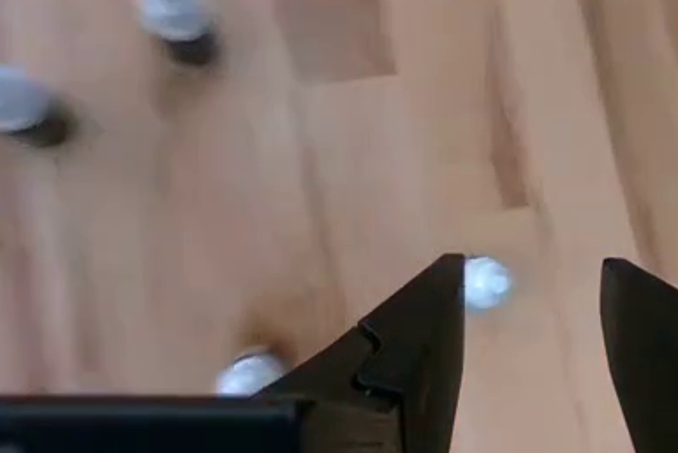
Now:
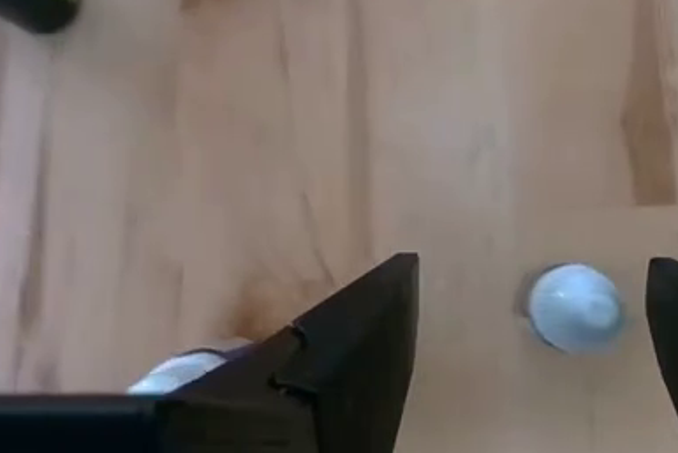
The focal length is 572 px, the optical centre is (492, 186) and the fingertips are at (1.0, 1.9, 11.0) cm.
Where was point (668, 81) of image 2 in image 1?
[515, 125]
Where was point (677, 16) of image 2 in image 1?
[515, 79]
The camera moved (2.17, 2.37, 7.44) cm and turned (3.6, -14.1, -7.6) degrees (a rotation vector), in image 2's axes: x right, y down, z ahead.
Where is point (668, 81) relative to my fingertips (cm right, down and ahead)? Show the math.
Match in image 1: (515, 125)
Lens distortion: small
Corrected for the turn = (515, 125) rotated by (-3.6, 14.1, 7.6) degrees = (665, 173)
Disparity in y = 173 − 81 = 92 px
Pixels from centre = 173 − 186 = -13 px
Depth = (focal length × move down − pixels from centre × move ahead) ÷ disparity = (572 × 2.37 − (-13) × 7.44) ÷ 92 = (1355.64 − (-96.72)) ÷ 92 = 1452.36 ÷ 92 = 15.8 cm
Right of the camera = (x − centre x) × depth ÷ focal length = (668 − 492) × 15.8 ÷ 572 = 4.9 cm
Down from the camera = (y − centre y) × depth ÷ focal length = (81 − 186) × 15.8 ÷ 572 = -2.9 cm
From the fingertips = (right, down, depth) − fingertips = (4.9, -2.9, 15.8) − (1.0, 1.9, 11.0) = (3.9, -4.8, 4.8) cm
Between the fingers? no
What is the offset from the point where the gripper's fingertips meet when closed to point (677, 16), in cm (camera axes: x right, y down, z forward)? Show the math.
Match in image 1: (515, 79)
Lens distortion: small
Corrected for the turn = (515, 79) rotated by (-3.6, 14.1, 7.6) degrees = (671, 126)
Disparity in y = 126 − 16 = 110 px
Pixels from centre = 126 − 186 = -60 px
Depth = (focal length × move down − pixels from centre × move ahead) ÷ disparity = (572 × 2.37 − (-60) × 7.44) ÷ 110 = (1355.64 − (-446.4)) ÷ 110 = 1802.04 ÷ 110 = 16.4 cm
Right of the camera = (x − centre x) × depth ÷ focal length = (677 − 492) × 16.4 ÷ 572 = 5.3 cm
Down from the camera = (y − centre y) × depth ÷ focal length = (16 − 186) × 16.4 ÷ 572 = -4.9 cm
From the fingertips = (right, down, depth) − fingertips = (5.3, -4.9, 16.4) − (1.0, 1.9, 11.0) = (4.3, -6.8, 5.4) cm
Between the fingers? no
